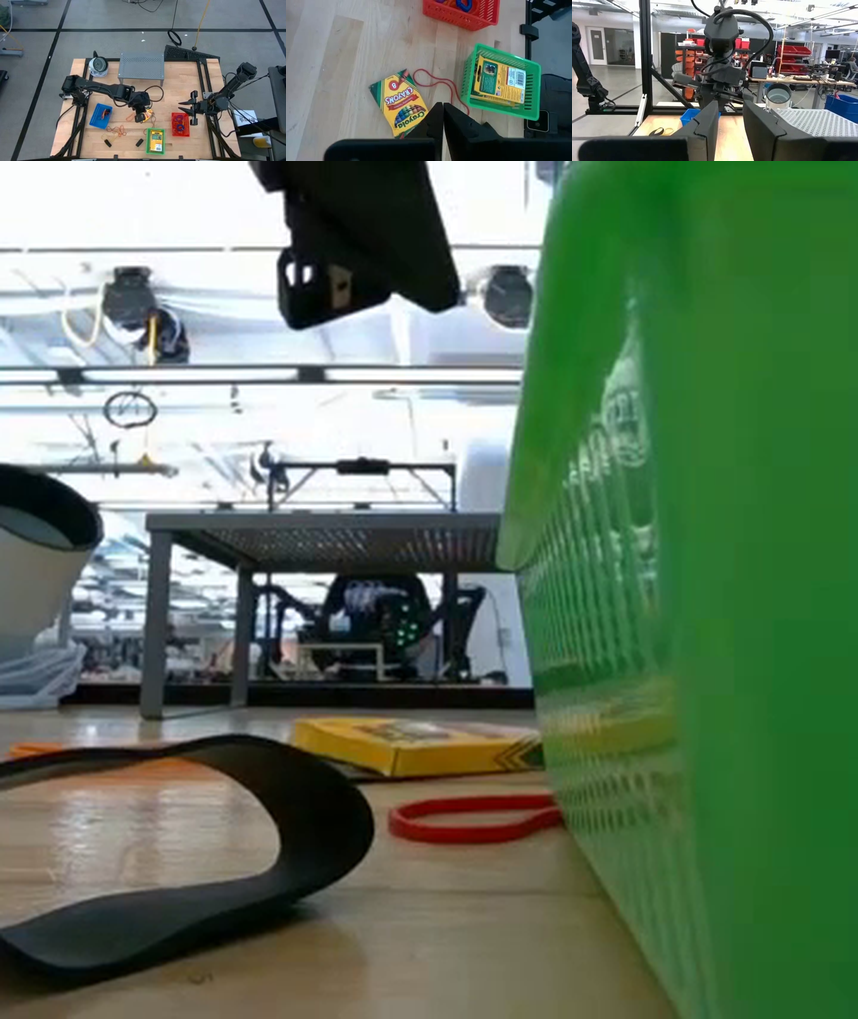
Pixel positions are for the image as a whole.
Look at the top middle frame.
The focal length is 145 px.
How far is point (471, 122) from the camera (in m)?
0.073
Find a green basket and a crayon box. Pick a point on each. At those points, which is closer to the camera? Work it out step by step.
Green basket: pixel (500, 85), depth ≈ 27.7 cm
Crayon box: pixel (401, 103), depth ≈ 24.7 cm
Comparison: 24.7 < 27.7
Closer to the camera: crayon box
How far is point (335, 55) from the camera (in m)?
0.242
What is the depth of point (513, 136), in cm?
30.8
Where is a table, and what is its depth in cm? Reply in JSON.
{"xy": [340, 58], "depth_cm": 24.3}
